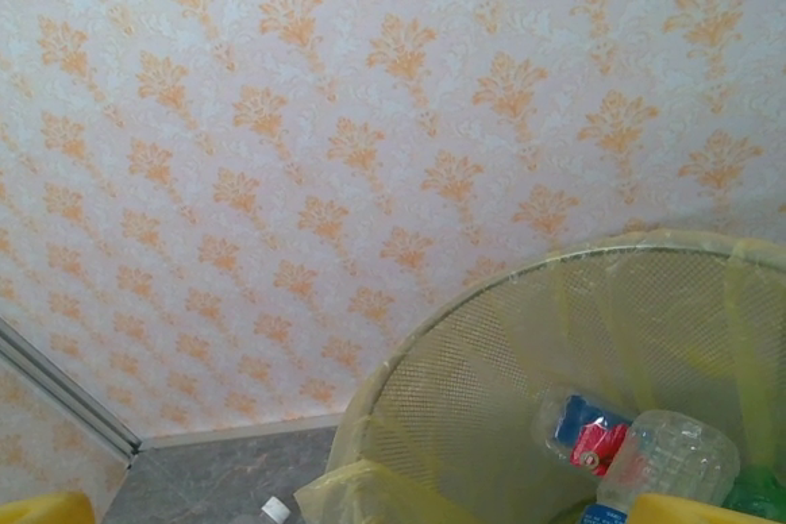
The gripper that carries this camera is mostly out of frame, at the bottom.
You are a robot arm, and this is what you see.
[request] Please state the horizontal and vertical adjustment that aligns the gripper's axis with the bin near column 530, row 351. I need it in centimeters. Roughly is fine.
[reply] 12 centimeters to the right, 11 centimeters down.
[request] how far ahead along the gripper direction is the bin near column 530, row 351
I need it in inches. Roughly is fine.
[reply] ~10 inches.
